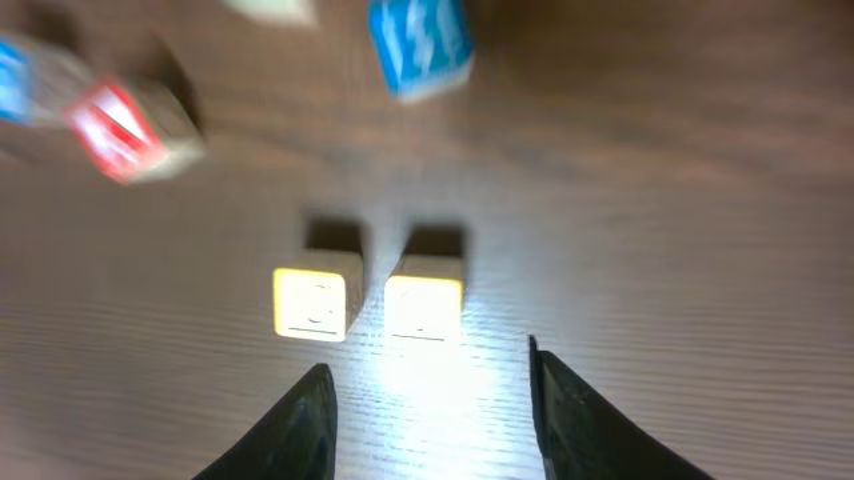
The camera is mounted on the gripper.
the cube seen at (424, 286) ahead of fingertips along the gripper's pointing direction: 3.0 in
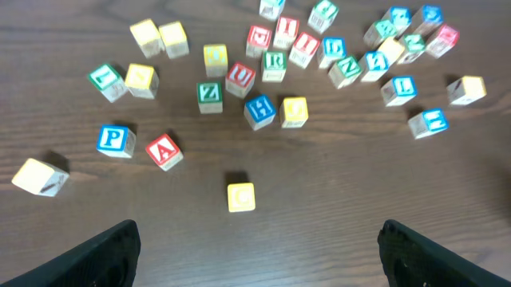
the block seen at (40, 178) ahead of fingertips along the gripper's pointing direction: 6.3 in
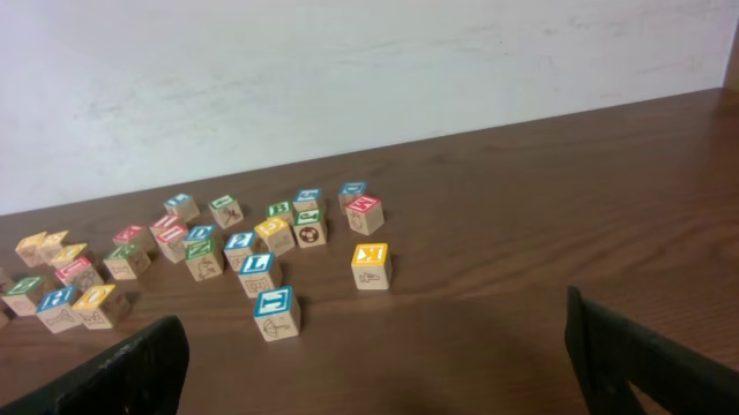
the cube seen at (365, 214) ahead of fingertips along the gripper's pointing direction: 11.5 in
